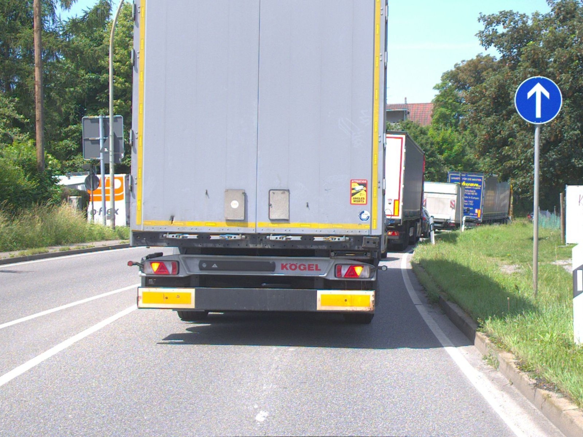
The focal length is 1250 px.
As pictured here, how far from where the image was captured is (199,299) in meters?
12.5

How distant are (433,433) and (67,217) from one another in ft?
94.2

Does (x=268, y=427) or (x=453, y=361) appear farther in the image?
(x=453, y=361)

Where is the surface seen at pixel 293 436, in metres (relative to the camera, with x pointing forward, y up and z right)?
(7.97, -1.38, 0.01)

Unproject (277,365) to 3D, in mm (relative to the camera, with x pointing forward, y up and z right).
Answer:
(11385, -1330, -130)

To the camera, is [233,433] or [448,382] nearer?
[233,433]

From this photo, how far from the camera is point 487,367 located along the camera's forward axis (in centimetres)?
1138

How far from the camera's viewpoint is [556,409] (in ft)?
28.2

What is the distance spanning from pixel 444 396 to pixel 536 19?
135ft

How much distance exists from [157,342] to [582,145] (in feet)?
97.2

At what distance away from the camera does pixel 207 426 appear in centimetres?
830

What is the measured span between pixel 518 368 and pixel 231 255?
5269mm

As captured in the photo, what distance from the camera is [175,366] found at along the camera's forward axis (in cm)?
1121

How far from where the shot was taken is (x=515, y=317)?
13373 millimetres

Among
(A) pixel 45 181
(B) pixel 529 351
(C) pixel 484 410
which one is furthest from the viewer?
(A) pixel 45 181

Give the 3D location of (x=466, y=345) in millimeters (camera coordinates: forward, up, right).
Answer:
(13137, -1333, 1843)

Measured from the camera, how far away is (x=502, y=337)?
12.3 meters

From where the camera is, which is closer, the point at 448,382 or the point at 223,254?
the point at 448,382

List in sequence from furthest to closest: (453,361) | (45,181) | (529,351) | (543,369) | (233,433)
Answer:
(45,181) → (453,361) → (529,351) → (543,369) → (233,433)

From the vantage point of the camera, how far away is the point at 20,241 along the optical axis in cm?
3105

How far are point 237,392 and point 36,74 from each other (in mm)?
35881

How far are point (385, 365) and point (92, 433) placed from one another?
13.9 feet

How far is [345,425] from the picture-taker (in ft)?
27.7
